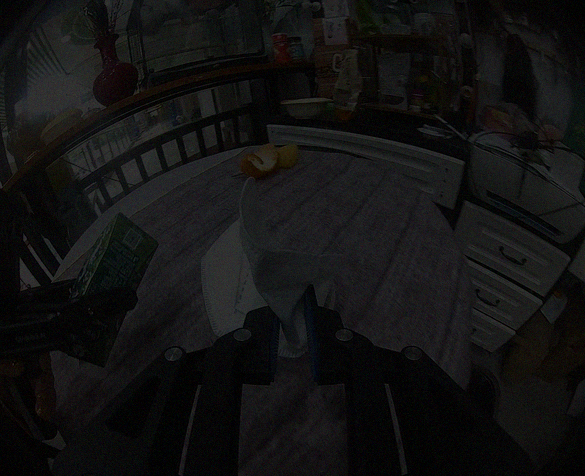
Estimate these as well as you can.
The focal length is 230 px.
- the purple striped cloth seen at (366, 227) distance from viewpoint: 11 in
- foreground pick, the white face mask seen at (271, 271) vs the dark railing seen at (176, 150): the white face mask
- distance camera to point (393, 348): 6 in
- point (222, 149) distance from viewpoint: 57 in
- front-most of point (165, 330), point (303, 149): point (165, 330)
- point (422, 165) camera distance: 21 in
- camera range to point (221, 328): 6 in
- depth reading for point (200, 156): 54 in
